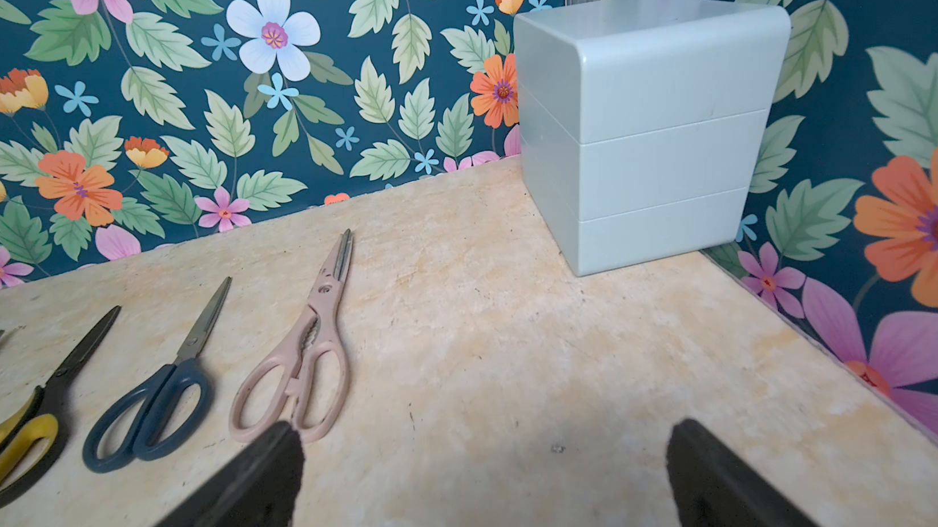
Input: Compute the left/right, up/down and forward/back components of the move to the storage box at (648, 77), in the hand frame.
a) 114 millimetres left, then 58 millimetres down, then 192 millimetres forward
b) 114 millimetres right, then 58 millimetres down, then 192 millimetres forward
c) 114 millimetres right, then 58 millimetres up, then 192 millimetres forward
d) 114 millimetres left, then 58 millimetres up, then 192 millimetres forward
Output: c)
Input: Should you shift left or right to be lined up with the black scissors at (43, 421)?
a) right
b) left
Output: b)
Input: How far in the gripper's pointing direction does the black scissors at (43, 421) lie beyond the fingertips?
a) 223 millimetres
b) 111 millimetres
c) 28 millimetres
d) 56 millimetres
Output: b)
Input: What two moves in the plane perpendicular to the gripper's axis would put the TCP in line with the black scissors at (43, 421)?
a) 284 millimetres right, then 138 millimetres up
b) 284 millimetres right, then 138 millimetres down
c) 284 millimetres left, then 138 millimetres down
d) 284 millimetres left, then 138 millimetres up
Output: c)
